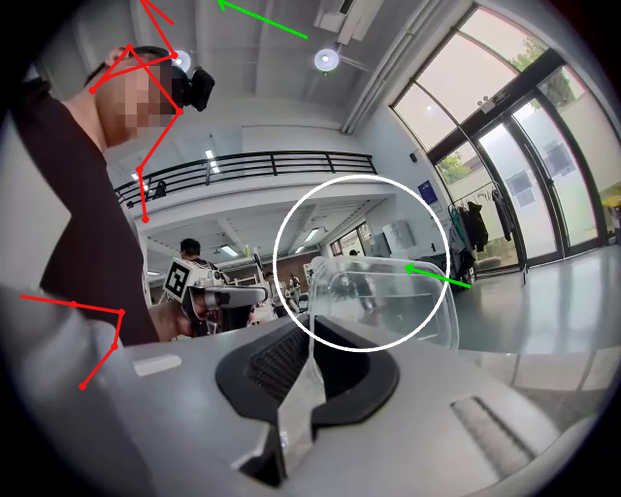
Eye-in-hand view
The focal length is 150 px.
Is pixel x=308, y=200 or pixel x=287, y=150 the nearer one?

pixel x=308, y=200

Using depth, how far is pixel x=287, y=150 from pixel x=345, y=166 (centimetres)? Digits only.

142

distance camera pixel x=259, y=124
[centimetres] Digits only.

295

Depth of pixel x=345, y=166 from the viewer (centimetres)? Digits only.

323

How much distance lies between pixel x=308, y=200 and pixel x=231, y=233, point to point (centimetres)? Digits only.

203

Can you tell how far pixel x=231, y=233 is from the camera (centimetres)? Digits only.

319

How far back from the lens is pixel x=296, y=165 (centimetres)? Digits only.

281

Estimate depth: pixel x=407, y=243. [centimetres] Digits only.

289

